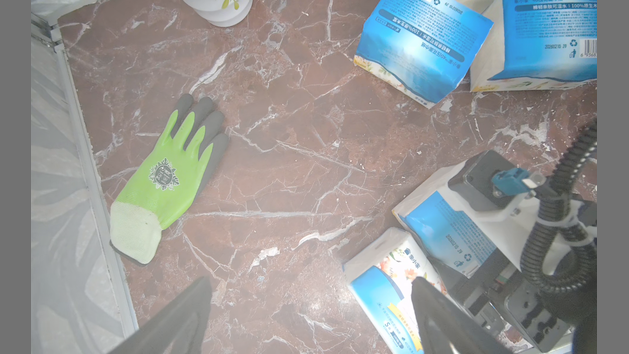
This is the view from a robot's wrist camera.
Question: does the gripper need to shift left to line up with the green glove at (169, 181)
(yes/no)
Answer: Yes.

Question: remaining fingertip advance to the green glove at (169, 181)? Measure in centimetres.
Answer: 19.4

